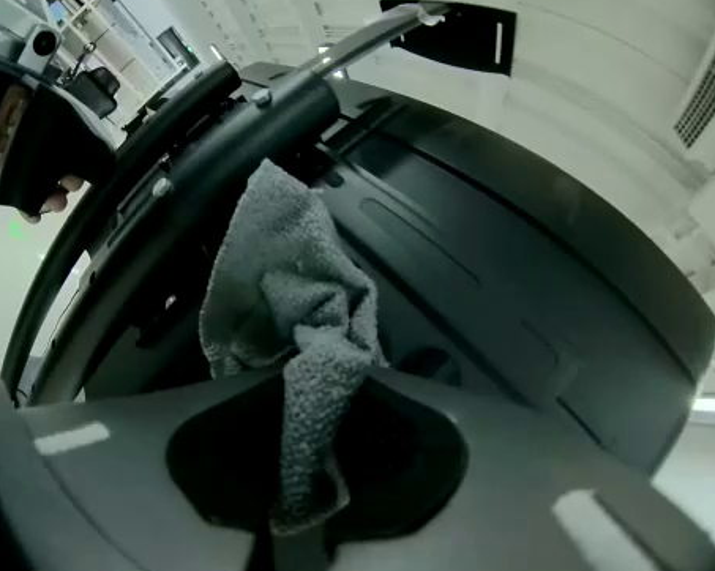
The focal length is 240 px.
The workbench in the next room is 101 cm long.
Please tell me the depth of the surface at (333, 297) as seen from the camera.
Around 109 millimeters.
Can you estimate how far the surface at (485, 147) is from the grey cloth seen at (286, 313)?
Looks like 295 millimeters.
Distance of the surface at (354, 278) relative to the surface at (333, 297)?
Around 14 millimeters.
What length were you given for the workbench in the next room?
The workbench in the next room is 101 cm long.
what depth is the grey cloth seen at (286, 313) at
109 millimeters or so.
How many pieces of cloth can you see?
I can see one piece of cloth.
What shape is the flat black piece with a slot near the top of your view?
It is roughly rectangular.
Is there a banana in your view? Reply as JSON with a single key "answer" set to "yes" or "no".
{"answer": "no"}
